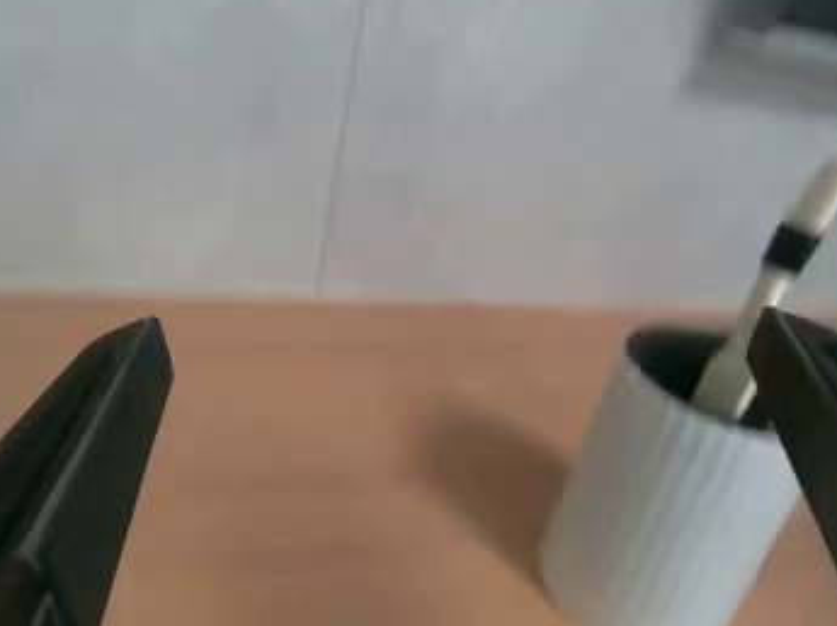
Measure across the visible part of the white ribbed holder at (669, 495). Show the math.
True size ≈ 12.4 cm
Edge pixels: (581, 455), (773, 542)
Size in pixels = sqrt((773 - 581)^2 + (542 - 455)^2) = 211 px
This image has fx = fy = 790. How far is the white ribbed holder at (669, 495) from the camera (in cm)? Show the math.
Depth = focal length * true size / size in pixels = 790 * 12.4 / 211 = 46.4 cm
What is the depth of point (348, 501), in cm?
59.5
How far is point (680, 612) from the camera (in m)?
0.490
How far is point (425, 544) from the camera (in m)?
0.574
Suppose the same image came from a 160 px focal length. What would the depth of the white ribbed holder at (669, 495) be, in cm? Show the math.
Depth = focal length * true size / size in pixels = 160 * 12.4 / 211 = 9.4 cm
